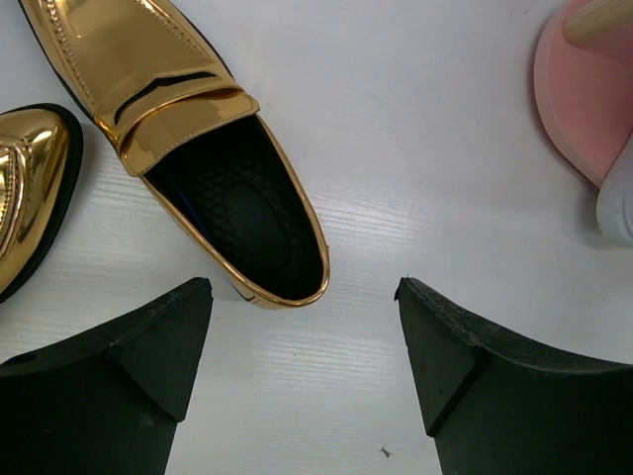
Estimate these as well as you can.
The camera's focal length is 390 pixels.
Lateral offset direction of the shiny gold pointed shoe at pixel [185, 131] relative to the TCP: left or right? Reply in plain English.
In the photo, the shiny gold pointed shoe at pixel [185, 131] is found to the left of the gripper.
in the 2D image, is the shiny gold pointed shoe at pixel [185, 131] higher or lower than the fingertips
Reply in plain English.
In the 2D image, the shiny gold pointed shoe at pixel [185, 131] appears higher than the fingertips.
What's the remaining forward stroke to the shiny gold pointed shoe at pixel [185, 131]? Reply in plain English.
In the pointing direction, the distance still to close between the jaws and the shiny gold pointed shoe at pixel [185, 131] is 8.9 centimetres.
